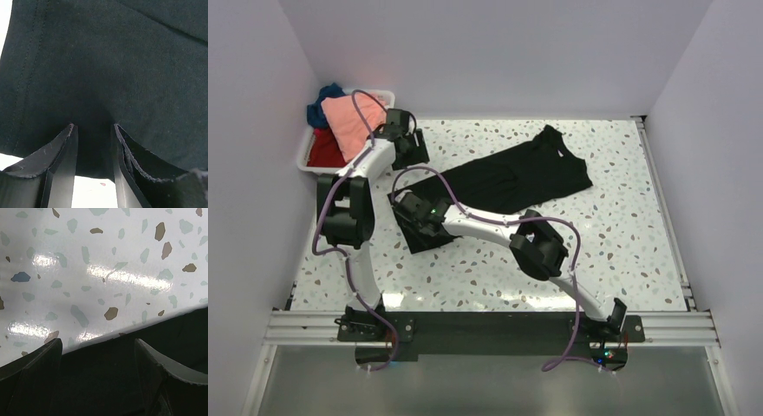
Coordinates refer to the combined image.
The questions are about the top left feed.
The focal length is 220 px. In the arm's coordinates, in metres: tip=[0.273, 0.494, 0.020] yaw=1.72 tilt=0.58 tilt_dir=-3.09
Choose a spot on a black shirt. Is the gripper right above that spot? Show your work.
Black shirt: at (145, 66)
Going straight down, the gripper lands at: (93, 126)
Gap right in the picture ≈ 0.036 m
Gap up in the picture ≈ 0.041 m
Picture right, in the arm's axes = (cos(yaw), sin(yaw)) = (cos(1.72), sin(1.72)) = (-0.149, 0.989)
Picture up, in the arm's axes = (-sin(yaw), cos(yaw)) = (-0.989, -0.149)
Move = gap right * picture right + gap up * picture up = 0.036 * (-0.149, 0.989) + 0.041 * (-0.989, -0.149) = (-0.046, 0.029) m
Target = tip + move = (0.273, 0.494) + (-0.046, 0.029) = (0.227, 0.523) m
Distance to move = sqrt((-0.046)^2 + 0.029^2) = 0.054 m
Lined up (within 0.02 m)? 0.054 >= 0.02, so no
